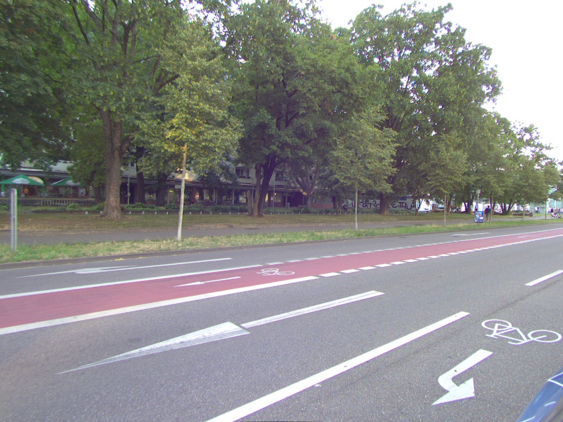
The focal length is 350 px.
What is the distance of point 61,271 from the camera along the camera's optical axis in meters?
7.75

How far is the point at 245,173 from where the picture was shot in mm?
64213

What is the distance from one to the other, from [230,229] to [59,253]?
900 centimetres

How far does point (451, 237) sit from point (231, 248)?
11516 mm

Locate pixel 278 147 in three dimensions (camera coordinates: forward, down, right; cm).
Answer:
(1758, -310, -16)

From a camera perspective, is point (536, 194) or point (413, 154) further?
point (536, 194)

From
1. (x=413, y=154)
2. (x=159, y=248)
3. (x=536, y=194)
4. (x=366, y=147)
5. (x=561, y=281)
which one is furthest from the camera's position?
(x=536, y=194)

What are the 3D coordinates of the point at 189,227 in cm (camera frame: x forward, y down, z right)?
(1716, 76, -455)

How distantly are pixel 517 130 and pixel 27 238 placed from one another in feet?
205

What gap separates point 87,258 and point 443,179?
23739 millimetres

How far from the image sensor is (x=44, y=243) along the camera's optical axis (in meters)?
10.9

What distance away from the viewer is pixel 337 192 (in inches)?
1162

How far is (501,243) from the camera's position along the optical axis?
14.9 m

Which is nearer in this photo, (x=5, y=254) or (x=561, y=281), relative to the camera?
(x=561, y=281)

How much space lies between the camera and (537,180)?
123 feet

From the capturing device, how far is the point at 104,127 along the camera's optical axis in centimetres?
1779

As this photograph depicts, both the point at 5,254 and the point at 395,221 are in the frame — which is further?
the point at 395,221

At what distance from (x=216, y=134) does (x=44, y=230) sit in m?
7.87

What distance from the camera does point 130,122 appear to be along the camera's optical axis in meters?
12.0

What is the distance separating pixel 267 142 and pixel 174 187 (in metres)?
42.8

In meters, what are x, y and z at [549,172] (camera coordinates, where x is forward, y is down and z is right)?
(43.46, -4.63, 33.22)

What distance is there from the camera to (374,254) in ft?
35.9

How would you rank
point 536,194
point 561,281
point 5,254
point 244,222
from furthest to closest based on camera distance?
point 536,194
point 244,222
point 5,254
point 561,281
